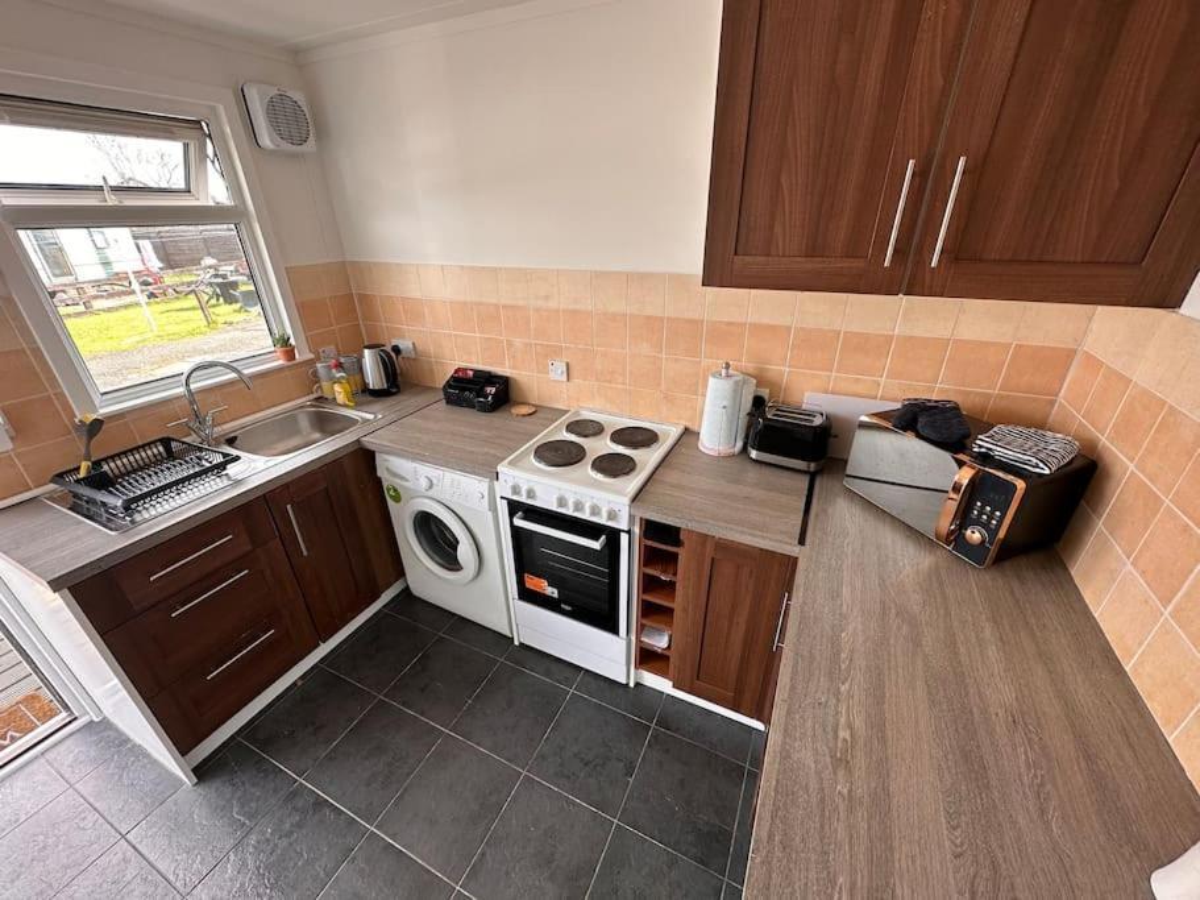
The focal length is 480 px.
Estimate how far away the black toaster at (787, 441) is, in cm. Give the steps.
Endpoints: (748, 430), (828, 444)
Physical size: about 26.9 cm
Apparent size = sqrt((828 - 748)^2 + (444 - 430)^2) = 81 px
Distance = focal length * physical size / apparent size = 480 * 26.9 / 81 = 159.4 cm
